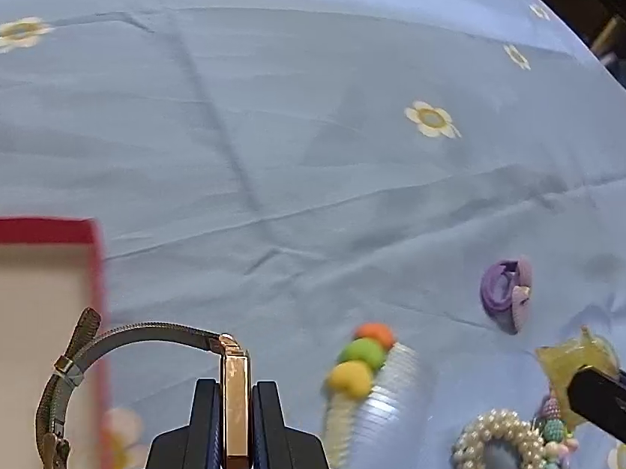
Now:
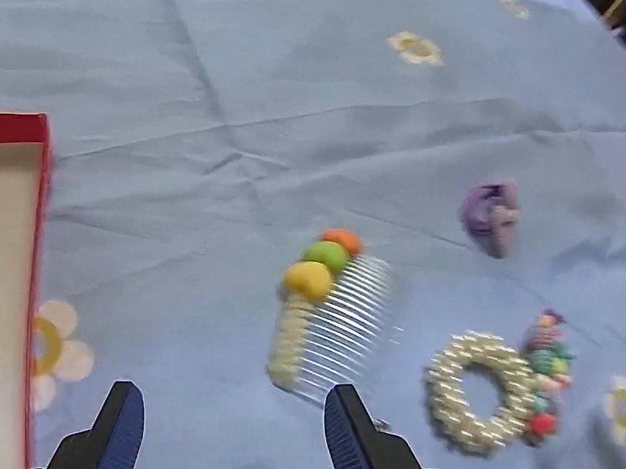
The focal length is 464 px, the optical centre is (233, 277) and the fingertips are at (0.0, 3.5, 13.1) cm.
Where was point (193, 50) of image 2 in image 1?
[224, 136]
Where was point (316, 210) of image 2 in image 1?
[352, 304]
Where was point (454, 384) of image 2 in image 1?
[479, 462]
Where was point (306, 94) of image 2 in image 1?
[334, 179]
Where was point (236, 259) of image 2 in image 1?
[282, 361]
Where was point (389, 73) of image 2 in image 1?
[409, 150]
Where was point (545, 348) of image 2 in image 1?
[556, 418]
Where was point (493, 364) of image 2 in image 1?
[512, 438]
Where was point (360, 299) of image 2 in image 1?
[396, 391]
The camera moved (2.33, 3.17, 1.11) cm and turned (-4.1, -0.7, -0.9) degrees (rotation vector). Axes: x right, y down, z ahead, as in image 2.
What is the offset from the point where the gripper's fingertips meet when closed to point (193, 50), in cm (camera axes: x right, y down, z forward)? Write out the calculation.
Match in image 1: (224, 136)
Lens distortion: too large to triangulate
Depth by eye ≈ 25.5 cm
Right of the camera ≈ -2.4 cm
Down from the camera ≈ -13.7 cm
Offset = (right, down, depth) − fingertips = (-2.4, -13.7, 25.5) − (0.0, 3.5, 13.1) = (-2.4, -17.2, 12.4) cm
Between the fingers? no
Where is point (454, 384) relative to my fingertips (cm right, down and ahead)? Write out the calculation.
Match in image 1: (479, 462)
Lens distortion: too large to triangulate
Depth by eye ≈ 18.6 cm
Right of the camera ≈ 9.9 cm
Down from the camera ≈ 4.8 cm
Offset = (right, down, depth) − fingertips = (9.9, 4.8, 18.6) − (0.0, 3.5, 13.1) = (9.9, 1.3, 5.5) cm
Between the fingers? no
